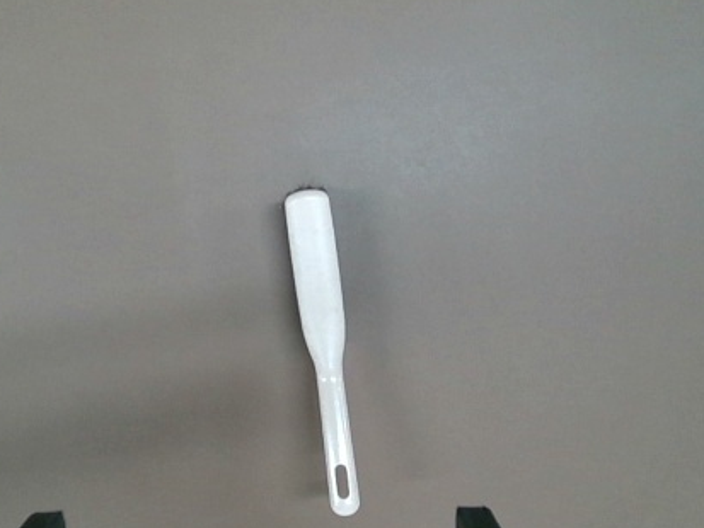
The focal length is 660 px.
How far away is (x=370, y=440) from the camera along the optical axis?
2.038 feet

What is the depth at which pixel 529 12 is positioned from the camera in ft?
1.961

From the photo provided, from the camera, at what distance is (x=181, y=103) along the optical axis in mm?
586

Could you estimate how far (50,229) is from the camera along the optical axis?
1.933ft

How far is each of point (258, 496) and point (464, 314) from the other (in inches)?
10.27

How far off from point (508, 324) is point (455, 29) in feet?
0.885

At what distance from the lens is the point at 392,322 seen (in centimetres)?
61.3

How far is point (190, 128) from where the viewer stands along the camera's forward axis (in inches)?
23.17

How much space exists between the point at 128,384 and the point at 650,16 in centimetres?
57.8

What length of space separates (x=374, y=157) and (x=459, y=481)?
31.5cm

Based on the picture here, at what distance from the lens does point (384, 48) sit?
1.945 feet

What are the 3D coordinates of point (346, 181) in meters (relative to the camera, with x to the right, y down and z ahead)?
(-0.006, -0.075, 0.601)

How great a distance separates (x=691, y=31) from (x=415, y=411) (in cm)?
42.1

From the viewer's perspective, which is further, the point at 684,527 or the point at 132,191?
the point at 684,527

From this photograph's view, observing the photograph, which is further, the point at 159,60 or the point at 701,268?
the point at 701,268

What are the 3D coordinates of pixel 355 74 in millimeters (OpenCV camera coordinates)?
(2, -169, 593)

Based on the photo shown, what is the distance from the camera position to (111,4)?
22.65 inches

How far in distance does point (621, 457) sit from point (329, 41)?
47.2 cm

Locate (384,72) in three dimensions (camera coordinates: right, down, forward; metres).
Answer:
(0.028, -0.171, 0.595)

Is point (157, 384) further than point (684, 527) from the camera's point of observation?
No

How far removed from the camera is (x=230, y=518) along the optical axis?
620mm
